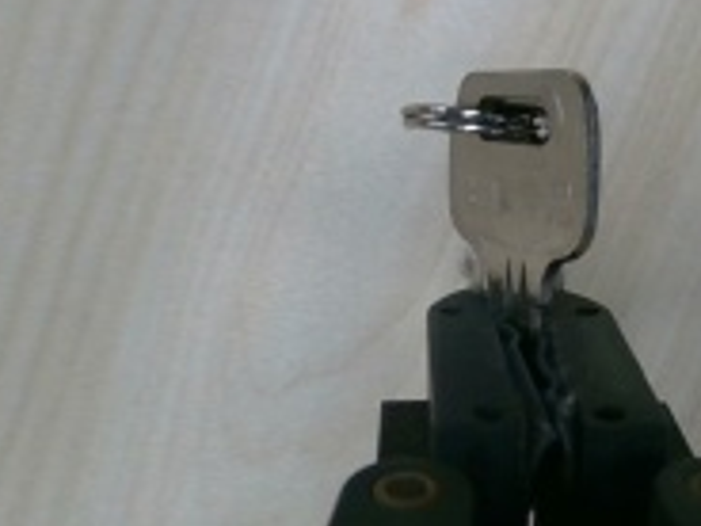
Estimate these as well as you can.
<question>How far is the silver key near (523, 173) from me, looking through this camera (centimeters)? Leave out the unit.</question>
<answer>10</answer>
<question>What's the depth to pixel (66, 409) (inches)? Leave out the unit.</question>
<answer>6</answer>
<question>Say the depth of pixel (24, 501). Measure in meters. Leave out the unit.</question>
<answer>0.16</answer>
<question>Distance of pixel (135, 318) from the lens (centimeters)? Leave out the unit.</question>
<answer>16</answer>
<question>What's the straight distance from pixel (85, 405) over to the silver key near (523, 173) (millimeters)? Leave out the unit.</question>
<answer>102</answer>
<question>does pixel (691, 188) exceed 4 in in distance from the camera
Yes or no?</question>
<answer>Yes</answer>
